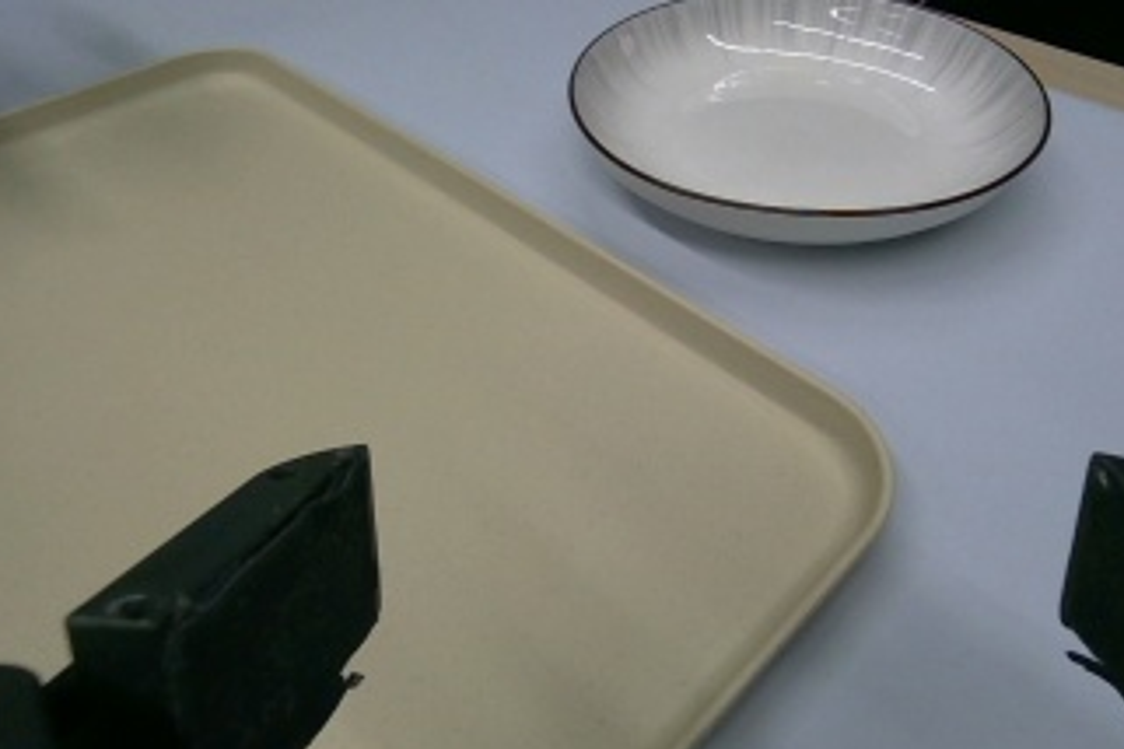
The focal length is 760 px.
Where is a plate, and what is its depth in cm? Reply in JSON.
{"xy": [810, 120], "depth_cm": 32.4}
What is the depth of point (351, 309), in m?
0.253
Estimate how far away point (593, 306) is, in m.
0.250
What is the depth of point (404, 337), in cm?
24.3
